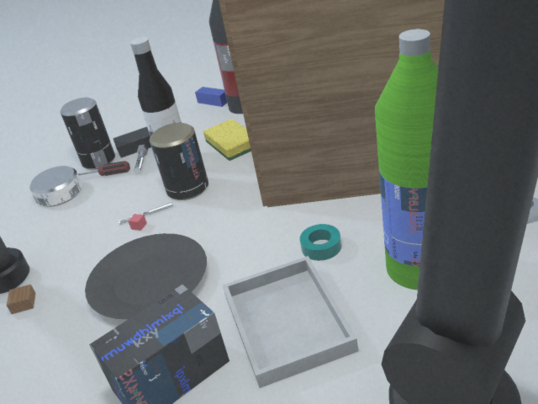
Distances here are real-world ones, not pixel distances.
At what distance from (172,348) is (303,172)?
1.197ft

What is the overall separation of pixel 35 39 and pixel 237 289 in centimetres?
143.4

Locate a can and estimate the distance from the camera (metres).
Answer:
[87,132], 1.079 metres

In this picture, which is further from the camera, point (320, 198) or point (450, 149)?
point (320, 198)

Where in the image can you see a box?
[162,350]

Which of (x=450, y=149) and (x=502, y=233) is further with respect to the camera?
(x=502, y=233)

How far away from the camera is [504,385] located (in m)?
0.572

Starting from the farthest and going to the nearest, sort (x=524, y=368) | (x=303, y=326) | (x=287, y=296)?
(x=287, y=296) > (x=303, y=326) > (x=524, y=368)

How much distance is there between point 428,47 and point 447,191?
0.801 ft

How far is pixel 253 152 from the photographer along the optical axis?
88.1cm

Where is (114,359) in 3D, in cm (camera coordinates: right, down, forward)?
(-16.0, 16.4, 61.8)

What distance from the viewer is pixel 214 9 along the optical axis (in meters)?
1.106

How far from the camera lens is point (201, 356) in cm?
66.3

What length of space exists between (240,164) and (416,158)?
1.550 feet

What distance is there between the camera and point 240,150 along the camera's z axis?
107.0cm

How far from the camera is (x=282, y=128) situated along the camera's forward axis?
852 mm

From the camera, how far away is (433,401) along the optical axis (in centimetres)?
51.4

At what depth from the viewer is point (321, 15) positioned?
756 mm

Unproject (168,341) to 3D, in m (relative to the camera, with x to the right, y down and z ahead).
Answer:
(-0.106, 0.146, 0.627)
